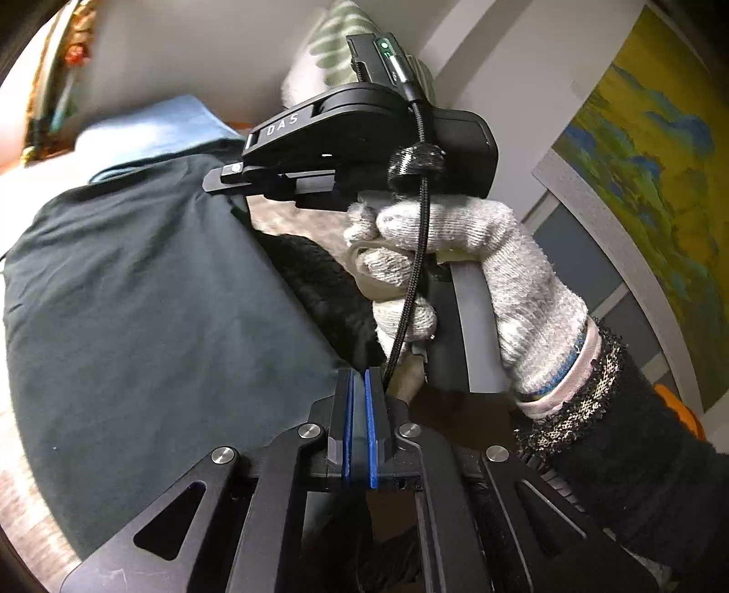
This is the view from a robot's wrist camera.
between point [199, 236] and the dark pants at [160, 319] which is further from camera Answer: I'd go with point [199, 236].
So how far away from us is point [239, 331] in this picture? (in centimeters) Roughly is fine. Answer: Somewhere near 14 cm.
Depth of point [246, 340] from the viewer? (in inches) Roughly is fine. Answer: It's roughly 6 in from the lens.
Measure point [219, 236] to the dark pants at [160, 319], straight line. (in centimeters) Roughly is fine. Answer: It's about 7 cm.
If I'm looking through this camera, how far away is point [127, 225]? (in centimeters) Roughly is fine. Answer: Around 15 cm.
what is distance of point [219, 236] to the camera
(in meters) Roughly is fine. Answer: The depth is 0.17 m.
